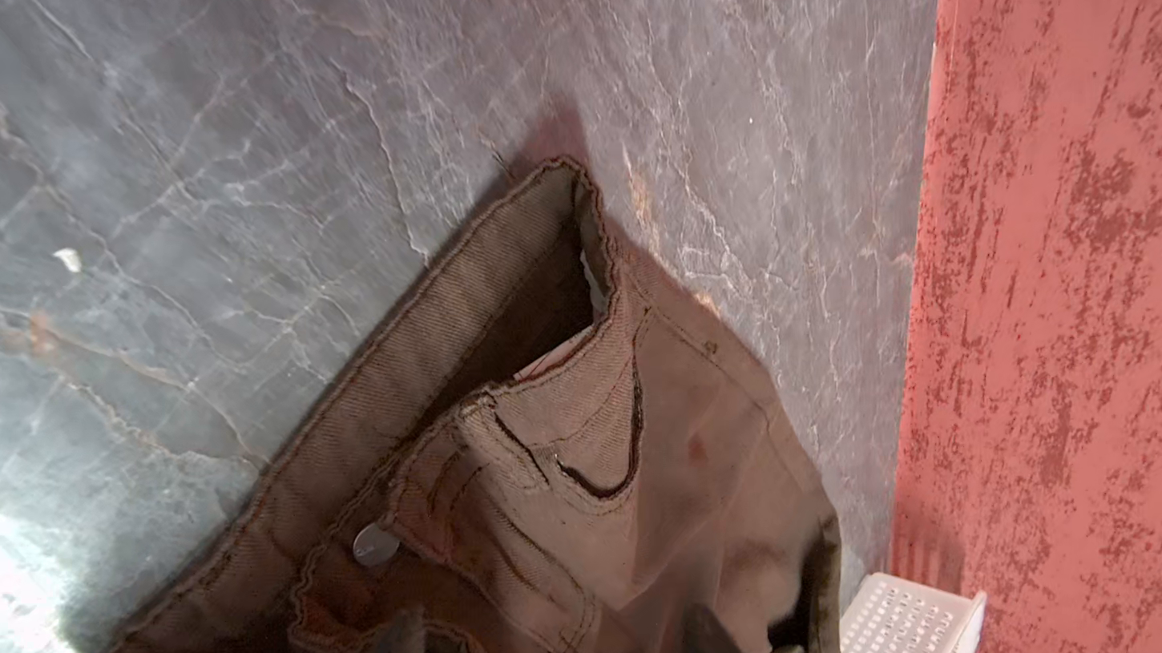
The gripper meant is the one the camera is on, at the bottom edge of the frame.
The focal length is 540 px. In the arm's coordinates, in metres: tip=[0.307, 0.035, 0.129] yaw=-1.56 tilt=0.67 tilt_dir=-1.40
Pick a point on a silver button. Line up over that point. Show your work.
Silver button: pixel (373, 545)
Where the gripper would land: (326, 385)
Error right in the picture ≈ 0.005 m
Error up in the picture ≈ -0.058 m
Picture right, in the arm's axes = (cos(yaw), sin(yaw)) = (cos(-1.56), sin(-1.56)) = (0.011, -1.000)
Picture up, in the arm's axes = (-sin(yaw), cos(yaw)) = (1.000, 0.011)
Move = error right * picture right + error up * picture up = 0.005 * (0.011, -1.000) + (-0.058) * (1.000, 0.011) = (-0.058, -0.006) m
New position = tip + move = (0.307, 0.035) + (-0.058, -0.006) = (0.249, 0.029) m
Length of the move = sqrt((-0.058)^2 + (-0.006)^2) = 0.058 m
Lined up before the move (within 0.02 m)? 0.058 >= 0.02, so no
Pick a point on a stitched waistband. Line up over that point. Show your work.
Stitched waistband: pixel (456, 303)
Where the gripper would land: (326, 385)
Error right in the picture ≈ 0.048 m
Error up in the picture ≈ 0.018 m
Picture right, in the arm's axes = (cos(yaw), sin(yaw)) = (cos(-1.56), sin(-1.56)) = (0.011, -1.000)
Picture up, in the arm's axes = (-sin(yaw), cos(yaw)) = (1.000, 0.011)
Move = error right * picture right + error up * picture up = 0.048 * (0.011, -1.000) + 0.018 * (1.000, 0.011) = (0.019, -0.048) m
New position = tip + move = (0.307, 0.035) + (0.019, -0.048) = (0.326, -0.013) m
Length of the move = sqrt(0.019^2 + (-0.048)^2) = 0.052 m
Lined up before the move (within 0.02 m)? 0.052 >= 0.02, so no
